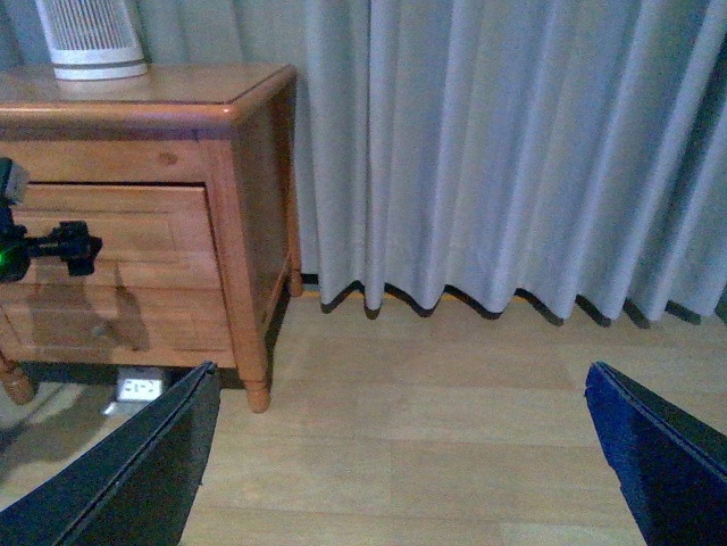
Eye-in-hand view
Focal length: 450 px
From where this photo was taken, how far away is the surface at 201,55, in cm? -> 79.4 cm
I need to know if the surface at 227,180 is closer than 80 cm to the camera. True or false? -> True
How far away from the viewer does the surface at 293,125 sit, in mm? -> 836 mm
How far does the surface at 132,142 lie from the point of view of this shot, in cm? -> 49.7 cm
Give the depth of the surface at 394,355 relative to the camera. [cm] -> 91.7 cm
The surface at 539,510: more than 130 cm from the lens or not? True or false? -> False
